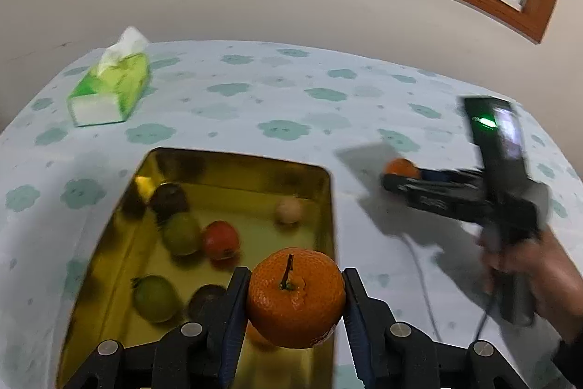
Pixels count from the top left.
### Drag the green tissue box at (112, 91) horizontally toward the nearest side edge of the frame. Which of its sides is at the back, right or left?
right

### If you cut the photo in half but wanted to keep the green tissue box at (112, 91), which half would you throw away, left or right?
right

